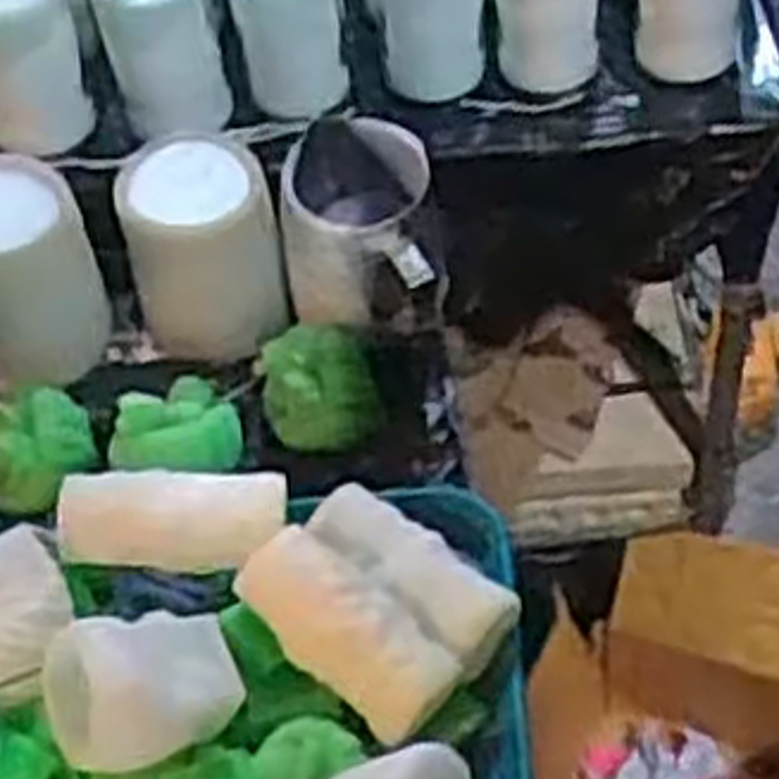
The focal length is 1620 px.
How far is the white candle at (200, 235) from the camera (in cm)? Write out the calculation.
Endpoints: (176, 138), (233, 363)
Actual span ≈ 13.3 cm
Apparent span = √((233 - 176)² + (363 - 138)²) = 232 px
Depth = focal length · actual span / apparent span = 1620 · 13.3 / 232 = 92.9 cm
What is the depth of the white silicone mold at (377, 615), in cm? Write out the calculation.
Endpoints: (283, 526), (462, 686)
Actual span ≈ 12.0 cm
Apparent span = √((462 - 283)² + (686 - 526)²) = 240 px
Depth = focal length · actual span / apparent span = 1620 · 12.0 / 240 = 81.0 cm
